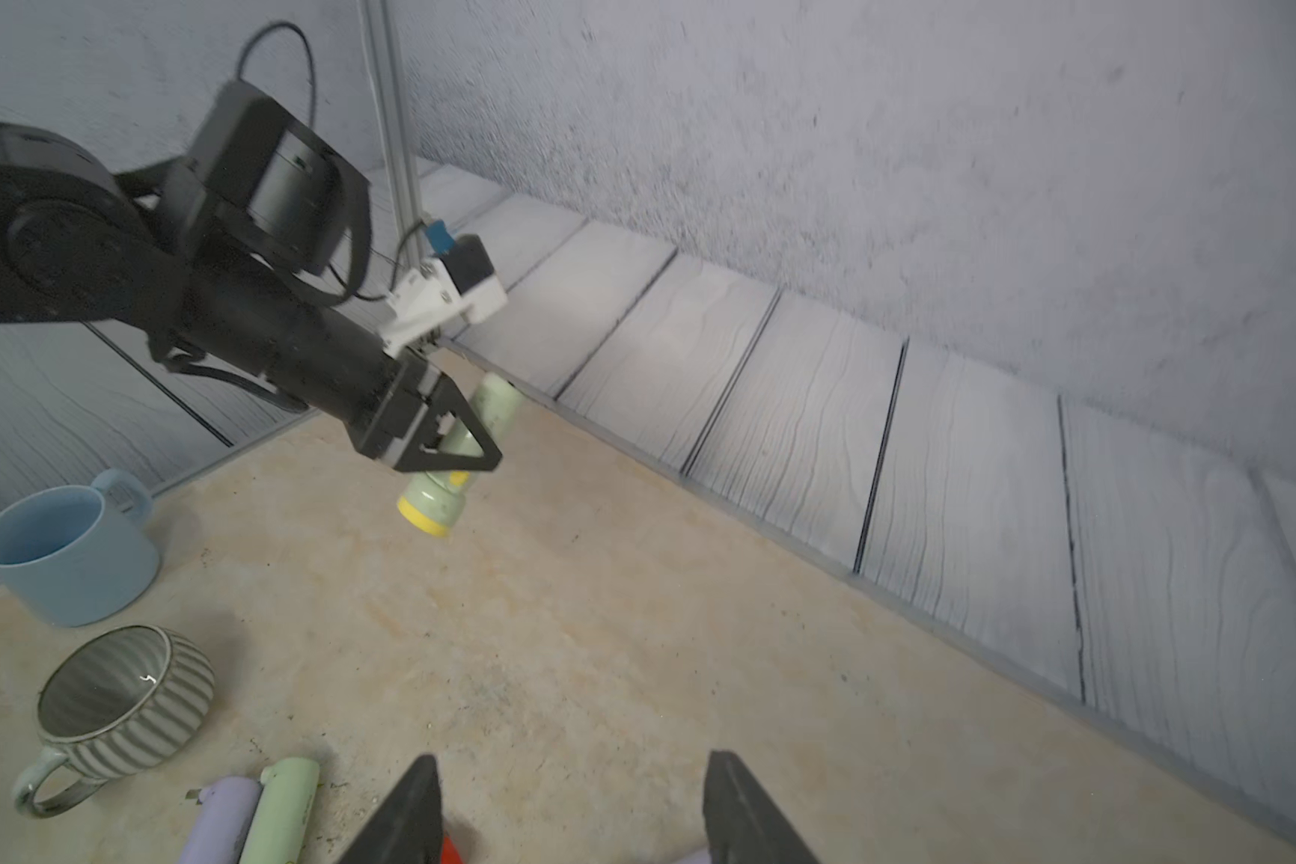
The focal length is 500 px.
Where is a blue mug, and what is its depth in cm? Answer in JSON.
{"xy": [101, 568], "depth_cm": 45.4}
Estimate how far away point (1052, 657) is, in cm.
47.1
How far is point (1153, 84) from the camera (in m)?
0.32
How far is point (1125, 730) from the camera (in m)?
0.45
